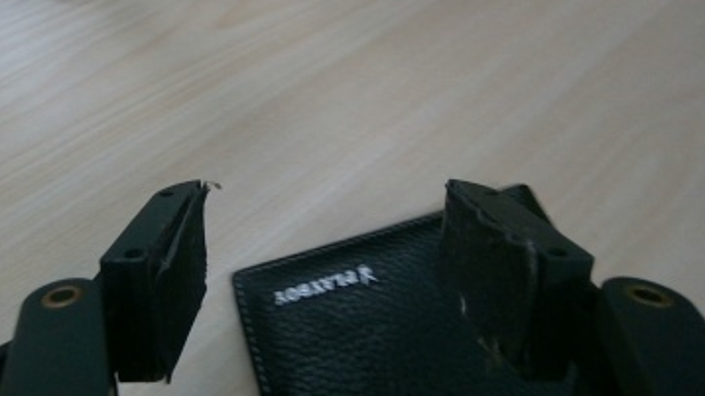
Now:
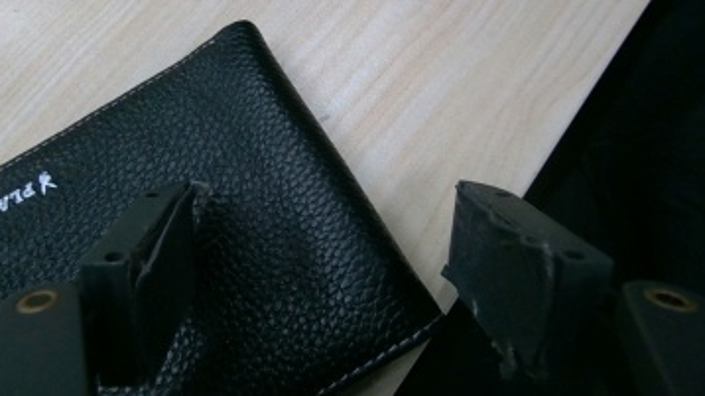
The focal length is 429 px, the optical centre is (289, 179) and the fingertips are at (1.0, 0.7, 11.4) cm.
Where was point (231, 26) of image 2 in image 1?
[513, 187]
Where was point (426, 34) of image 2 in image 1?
[644, 227]
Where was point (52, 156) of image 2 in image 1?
[369, 254]
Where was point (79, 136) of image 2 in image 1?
[393, 243]
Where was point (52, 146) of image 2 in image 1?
[366, 245]
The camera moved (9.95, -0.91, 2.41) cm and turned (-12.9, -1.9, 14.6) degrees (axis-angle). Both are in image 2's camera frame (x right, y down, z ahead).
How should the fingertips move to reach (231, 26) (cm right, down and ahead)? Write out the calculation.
Same point in image 1: (513, 187)
Lens distortion: small
Corrected for the turn = (513, 187) rotated by (12.9, 1.9, -14.6) degrees = (522, 27)
Parallax in x = 522 - 231 = 291 px
Pixels from centre = 522 - 289 = 233 px
Depth = (focal length * move right - pixels from centre * move ahead) / parallax = (429 * 9.95 - 233 * 2.41) / 291 = (4268.55 - 561.53) / 291 = 3707.02 / 291 = 12.7 cm
Right of the camera = (x - centre x) * depth / focal length = (231 - 289) * 12.7 / 429 = -1.7 cm
Down from the camera = (y - centre y) * depth / focal length = (26 - 179) * 12.7 / 429 = -4.5 cm
Offset = (right, down, depth) - fingertips = (-1.7, -4.5, 12.7) - (1.0, 0.7, 11.4) = (-2.7, -5.2, 1.3) cm
Between the fingers? no
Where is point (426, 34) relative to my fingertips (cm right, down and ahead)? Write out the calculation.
Same point in image 1: (644, 227)
Lens distortion: small
Corrected for the turn = (644, 227) rotated by (12.9, 1.9, -14.6) degrees = (666, 33)
Parallax in x = 666 - 426 = 240 px
Pixels from centre = 666 - 289 = 377 px
Depth = (focal length * move right - pixels from centre * move ahead) / parallax = (429 * 9.95 - 377 * 2.41) / 240 = (4268.55 - 908.57) / 240 = 3359.98 / 240 = 14.0 cm
Right of the camera = (x - centre x) * depth / focal length = (426 - 289) * 14.0 / 429 = 4.5 cm
Down from the camera = (y - centre y) * depth / focal length = (34 - 179) * 14.0 / 429 = -4.7 cm
Offset = (right, down, depth) - fingertips = (4.5, -4.7, 14.0) - (1.0, 0.7, 11.4) = (3.5, -5.4, 2.6) cm
Between the fingers? no
